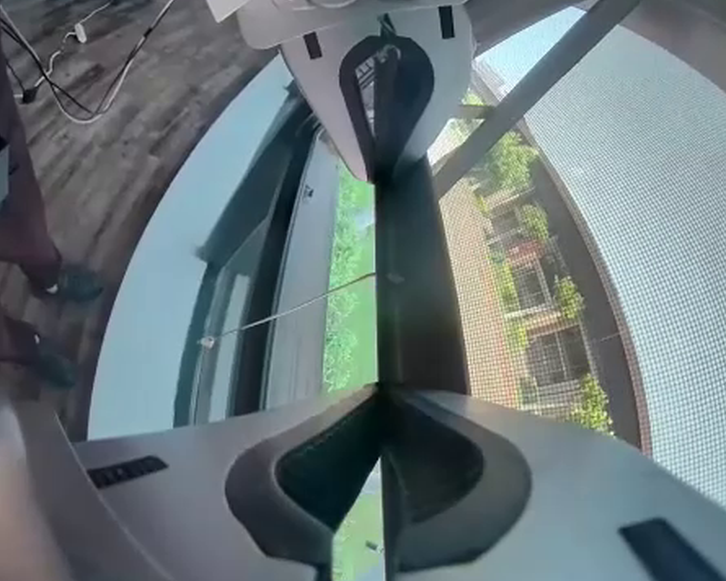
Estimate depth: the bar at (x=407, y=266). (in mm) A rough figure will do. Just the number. 125
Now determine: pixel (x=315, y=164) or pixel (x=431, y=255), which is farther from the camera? pixel (x=315, y=164)
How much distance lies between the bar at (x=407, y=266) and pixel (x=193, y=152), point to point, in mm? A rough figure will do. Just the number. 1423
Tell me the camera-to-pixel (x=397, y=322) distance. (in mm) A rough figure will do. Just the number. 118
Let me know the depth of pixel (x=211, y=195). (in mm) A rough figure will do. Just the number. 1046
